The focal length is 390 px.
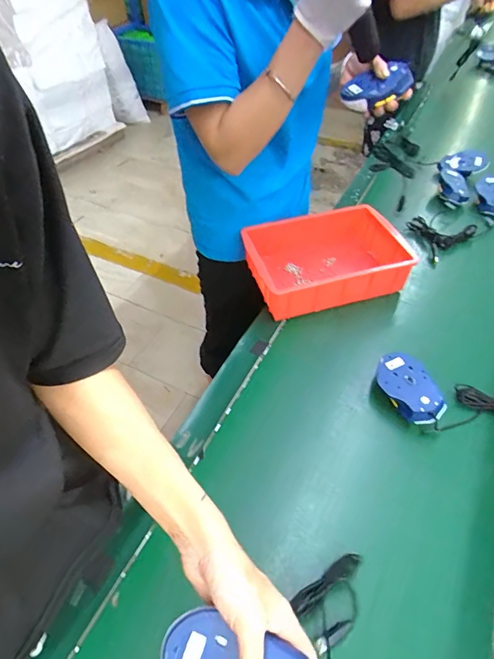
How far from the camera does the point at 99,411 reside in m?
0.355

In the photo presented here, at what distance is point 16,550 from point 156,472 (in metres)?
0.115

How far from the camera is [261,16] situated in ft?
1.871

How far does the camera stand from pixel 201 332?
1.619 m

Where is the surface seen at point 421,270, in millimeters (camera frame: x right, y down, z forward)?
(366, -125, 823)

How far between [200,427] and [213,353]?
0.407m

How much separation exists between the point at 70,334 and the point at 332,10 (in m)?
0.497

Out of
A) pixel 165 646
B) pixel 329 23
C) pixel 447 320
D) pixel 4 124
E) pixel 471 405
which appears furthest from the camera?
pixel 447 320

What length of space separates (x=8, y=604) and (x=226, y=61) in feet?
2.178

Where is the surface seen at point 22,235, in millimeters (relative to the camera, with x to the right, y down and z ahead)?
(-136, -57, 238)

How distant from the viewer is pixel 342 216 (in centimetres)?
79.6

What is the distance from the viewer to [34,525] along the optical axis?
0.317m

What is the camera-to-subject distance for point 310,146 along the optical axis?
756mm

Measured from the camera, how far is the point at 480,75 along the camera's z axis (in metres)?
1.620

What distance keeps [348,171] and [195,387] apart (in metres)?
1.796

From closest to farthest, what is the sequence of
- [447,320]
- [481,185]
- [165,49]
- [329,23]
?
[329,23] < [165,49] < [447,320] < [481,185]

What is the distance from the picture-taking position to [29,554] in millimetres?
313

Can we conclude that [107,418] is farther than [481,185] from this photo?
No

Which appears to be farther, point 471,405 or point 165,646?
point 471,405

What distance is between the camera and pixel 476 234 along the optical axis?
876mm

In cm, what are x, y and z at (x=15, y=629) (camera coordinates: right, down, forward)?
(-18.4, 23.9, 31.1)

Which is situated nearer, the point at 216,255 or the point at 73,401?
the point at 73,401

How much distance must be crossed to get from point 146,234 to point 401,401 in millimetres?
1813
